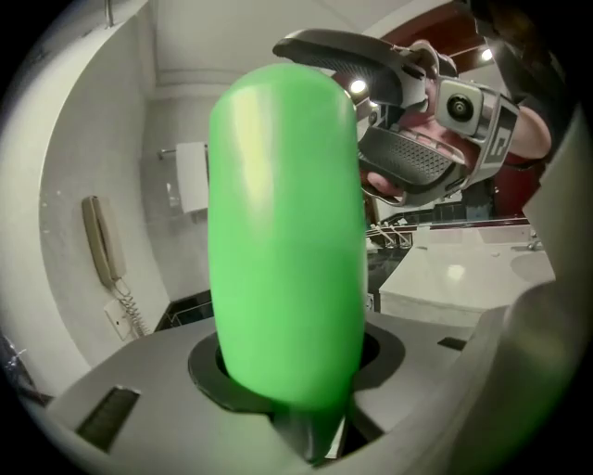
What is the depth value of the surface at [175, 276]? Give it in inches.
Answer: 21.7 inches.
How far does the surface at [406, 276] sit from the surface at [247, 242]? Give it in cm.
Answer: 72.8 centimetres.
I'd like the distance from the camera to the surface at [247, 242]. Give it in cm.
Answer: 4.3 centimetres.
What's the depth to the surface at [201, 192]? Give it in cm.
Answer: 56.4 centimetres.
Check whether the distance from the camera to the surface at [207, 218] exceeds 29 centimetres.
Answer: Yes.
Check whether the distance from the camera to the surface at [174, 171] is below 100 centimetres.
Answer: Yes.
